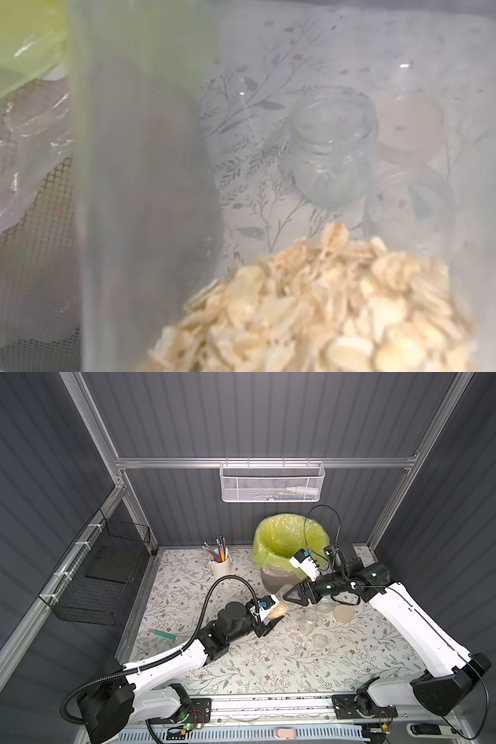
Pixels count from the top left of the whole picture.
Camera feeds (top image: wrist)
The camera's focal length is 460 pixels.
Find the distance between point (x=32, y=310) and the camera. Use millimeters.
It's roughly 302 mm from the lens.
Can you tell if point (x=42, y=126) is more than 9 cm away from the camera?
Yep
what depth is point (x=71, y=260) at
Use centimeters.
Point (x=71, y=260) sits about 29.1 cm away.
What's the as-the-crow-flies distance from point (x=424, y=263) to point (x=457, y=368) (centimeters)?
Roughly 1.4 cm in a straight line.
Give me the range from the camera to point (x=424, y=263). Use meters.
Depth: 0.066 m.
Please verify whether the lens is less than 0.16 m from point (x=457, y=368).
Yep
